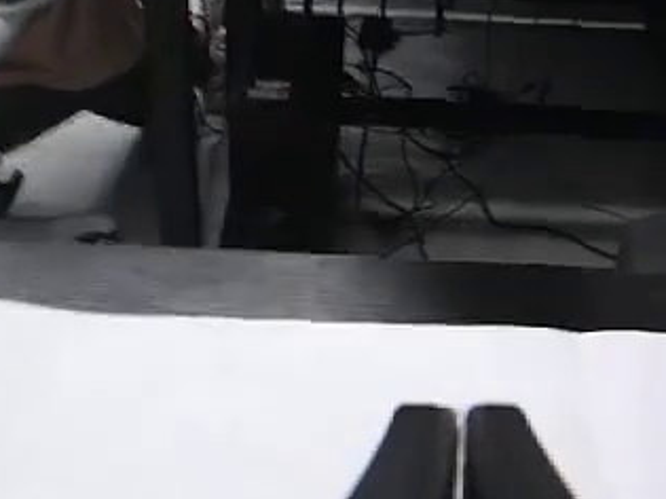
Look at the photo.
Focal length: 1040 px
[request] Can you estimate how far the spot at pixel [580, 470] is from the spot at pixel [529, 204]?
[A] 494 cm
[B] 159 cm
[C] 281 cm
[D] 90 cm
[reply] B
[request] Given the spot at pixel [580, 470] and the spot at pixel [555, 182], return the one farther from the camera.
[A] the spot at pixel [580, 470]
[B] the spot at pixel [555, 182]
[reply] B
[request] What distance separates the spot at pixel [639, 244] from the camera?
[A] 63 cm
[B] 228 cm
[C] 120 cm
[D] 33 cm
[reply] C
